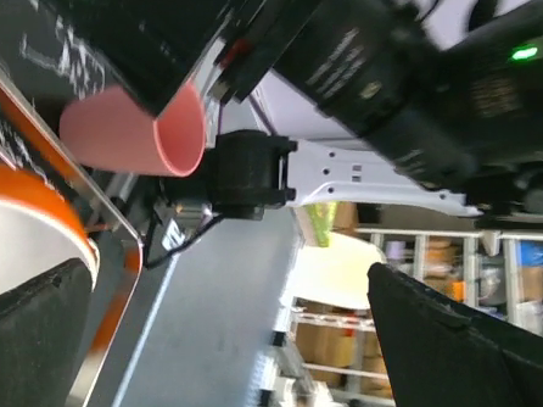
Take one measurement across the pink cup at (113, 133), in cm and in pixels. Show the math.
True size ~ 12.1 cm
Opposite edges: (60, 136), (205, 129)
Size in pixels = sqrt((205 - 60)**2 + (136 - 129)**2) = 145 px
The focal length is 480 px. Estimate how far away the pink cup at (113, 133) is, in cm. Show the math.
Depth = focal length * true size / size in pixels = 480 * 12.1 / 145 = 40.1 cm
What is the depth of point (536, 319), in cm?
343.8
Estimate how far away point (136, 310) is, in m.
0.498
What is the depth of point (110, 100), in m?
0.367
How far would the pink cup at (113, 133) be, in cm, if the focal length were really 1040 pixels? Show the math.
Depth = focal length * true size / size in pixels = 1040 * 12.1 / 145 = 86.8 cm
